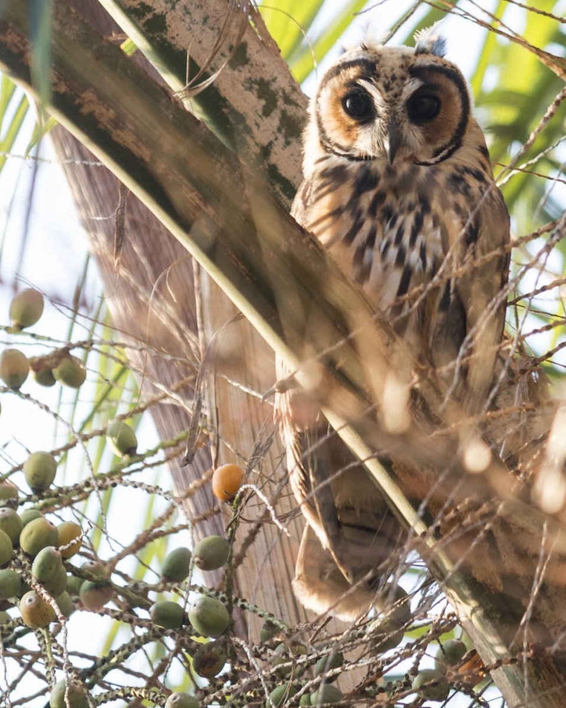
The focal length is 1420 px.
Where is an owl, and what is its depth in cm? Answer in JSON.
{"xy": [407, 275], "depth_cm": 80.2}
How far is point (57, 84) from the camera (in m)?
0.541
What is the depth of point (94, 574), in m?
0.613
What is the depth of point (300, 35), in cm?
82.3
